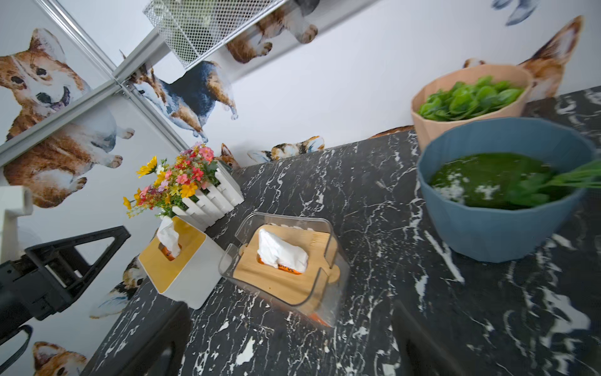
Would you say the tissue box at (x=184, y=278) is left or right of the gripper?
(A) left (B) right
A

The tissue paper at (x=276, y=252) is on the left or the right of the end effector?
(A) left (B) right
A

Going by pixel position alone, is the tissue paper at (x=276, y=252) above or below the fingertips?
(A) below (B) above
B

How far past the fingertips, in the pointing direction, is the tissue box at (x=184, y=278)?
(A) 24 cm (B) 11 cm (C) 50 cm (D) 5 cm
A

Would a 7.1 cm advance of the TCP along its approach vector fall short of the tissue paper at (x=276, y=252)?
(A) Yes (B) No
A

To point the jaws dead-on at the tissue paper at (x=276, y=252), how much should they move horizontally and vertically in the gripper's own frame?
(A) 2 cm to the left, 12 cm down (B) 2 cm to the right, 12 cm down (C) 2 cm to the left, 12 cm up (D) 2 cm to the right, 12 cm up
A

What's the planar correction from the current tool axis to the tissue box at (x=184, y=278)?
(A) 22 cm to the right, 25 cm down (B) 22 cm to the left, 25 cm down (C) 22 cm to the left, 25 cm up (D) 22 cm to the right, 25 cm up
B

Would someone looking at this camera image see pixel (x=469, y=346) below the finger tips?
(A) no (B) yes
B

